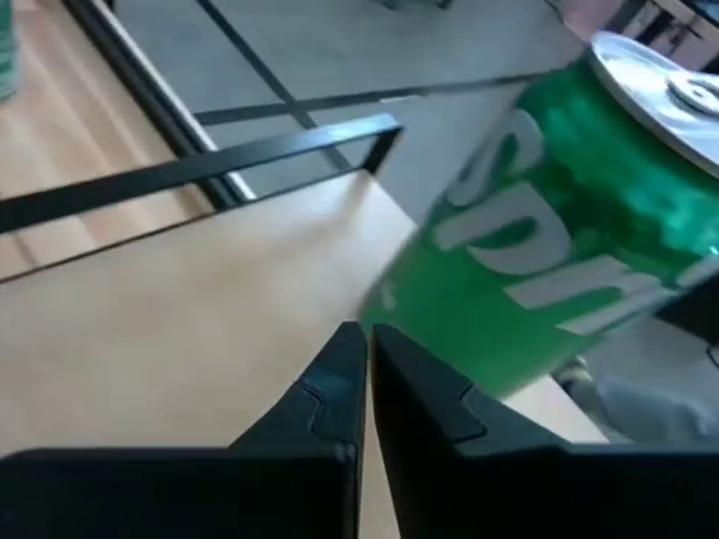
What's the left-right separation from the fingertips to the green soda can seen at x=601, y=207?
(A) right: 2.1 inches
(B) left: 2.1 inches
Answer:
(A) right: 2.1 inches
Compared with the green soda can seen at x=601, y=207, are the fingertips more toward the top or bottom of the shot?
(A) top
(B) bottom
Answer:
(B) bottom
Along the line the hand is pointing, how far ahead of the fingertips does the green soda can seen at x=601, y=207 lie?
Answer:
0.6 inches.
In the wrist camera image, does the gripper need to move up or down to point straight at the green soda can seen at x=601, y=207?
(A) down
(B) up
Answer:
(B) up
